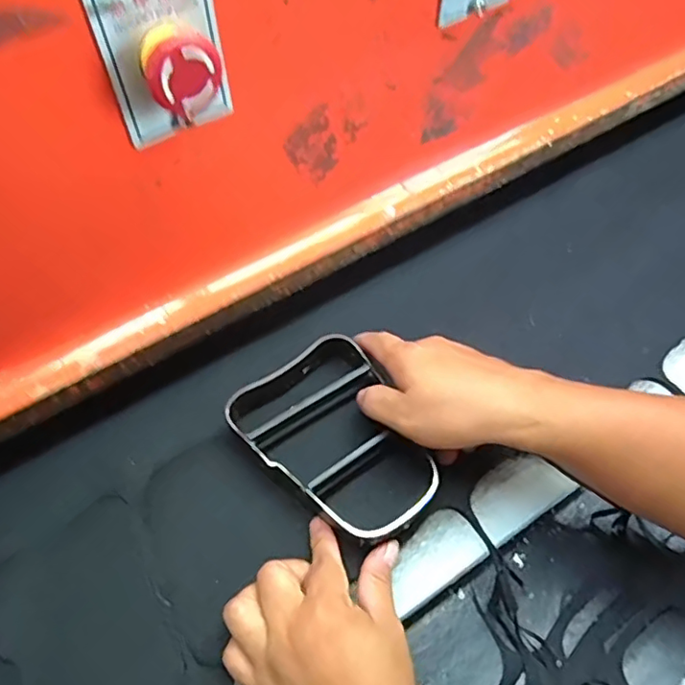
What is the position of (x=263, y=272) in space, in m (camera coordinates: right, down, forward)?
(-0.058, -0.051, 0.427)

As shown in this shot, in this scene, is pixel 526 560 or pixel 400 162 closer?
pixel 526 560

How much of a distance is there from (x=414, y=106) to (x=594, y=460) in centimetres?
27.3

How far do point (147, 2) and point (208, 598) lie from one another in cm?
33.5

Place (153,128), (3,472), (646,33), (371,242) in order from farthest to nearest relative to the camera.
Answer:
(646,33)
(371,242)
(3,472)
(153,128)

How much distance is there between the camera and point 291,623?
315 millimetres

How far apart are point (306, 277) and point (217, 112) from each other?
0.491ft

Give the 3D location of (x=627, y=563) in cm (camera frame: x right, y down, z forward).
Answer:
(20.2, 15.7, 41.2)

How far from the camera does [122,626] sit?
34.7 cm

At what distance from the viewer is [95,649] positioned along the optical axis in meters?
0.340

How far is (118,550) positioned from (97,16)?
30.5 centimetres

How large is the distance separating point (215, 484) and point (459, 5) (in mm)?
359

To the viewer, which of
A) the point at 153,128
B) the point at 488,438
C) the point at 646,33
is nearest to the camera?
the point at 153,128

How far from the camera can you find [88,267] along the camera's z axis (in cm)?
36.6

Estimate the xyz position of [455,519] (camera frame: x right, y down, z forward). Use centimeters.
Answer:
(7.9, 12.4, 40.5)

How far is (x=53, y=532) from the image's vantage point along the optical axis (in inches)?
14.64

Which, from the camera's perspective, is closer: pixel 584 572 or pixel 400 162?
pixel 584 572

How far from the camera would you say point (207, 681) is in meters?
0.339

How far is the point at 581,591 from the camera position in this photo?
1.337ft

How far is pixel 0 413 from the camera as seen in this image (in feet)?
1.199

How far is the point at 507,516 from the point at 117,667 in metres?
0.269

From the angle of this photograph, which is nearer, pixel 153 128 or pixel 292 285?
pixel 153 128

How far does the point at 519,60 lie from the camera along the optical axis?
1.515ft
